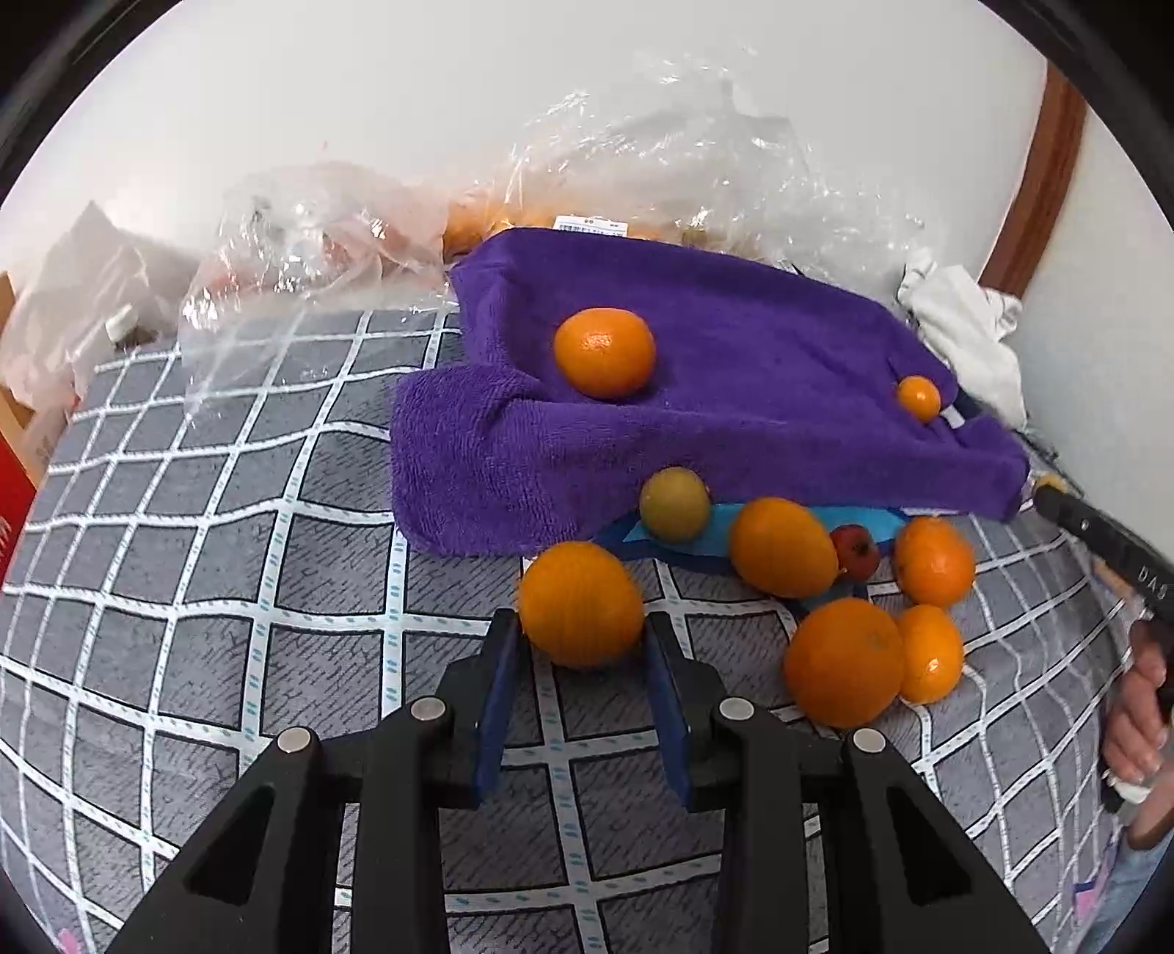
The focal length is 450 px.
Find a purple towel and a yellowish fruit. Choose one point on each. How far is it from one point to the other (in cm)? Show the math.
Purple towel: pixel (772, 389), depth ≈ 22.6 cm
Yellowish fruit: pixel (674, 498), depth ≈ 14.1 cm
Gap in the image plane ≈ 9.7 cm
Depth gap = 22.6 - 14.1 = 8.5 cm
Straight-line distance = √(gap in the image plane² + depth gap²) = √(9.7² + 8.5²) = 12.9 cm
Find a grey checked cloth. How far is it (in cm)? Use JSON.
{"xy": [218, 581], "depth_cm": 11.3}
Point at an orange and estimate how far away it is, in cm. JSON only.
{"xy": [841, 664], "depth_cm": 10.3}
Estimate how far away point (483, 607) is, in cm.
12.7
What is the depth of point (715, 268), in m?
0.286
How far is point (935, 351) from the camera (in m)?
0.323
